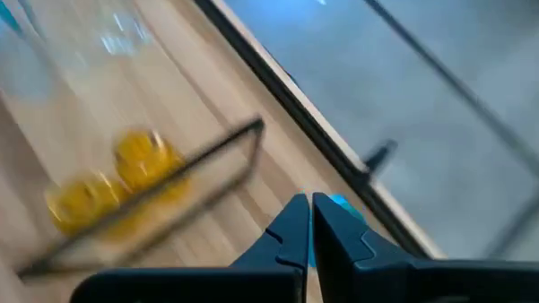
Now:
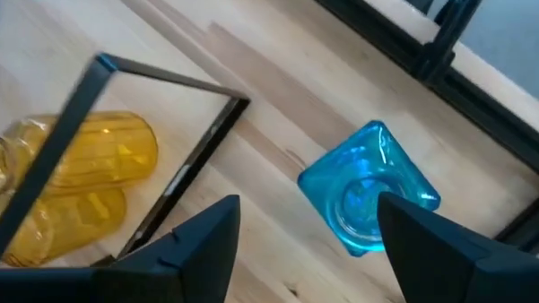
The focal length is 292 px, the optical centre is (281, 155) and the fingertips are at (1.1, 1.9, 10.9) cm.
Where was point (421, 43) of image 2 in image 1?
[362, 172]
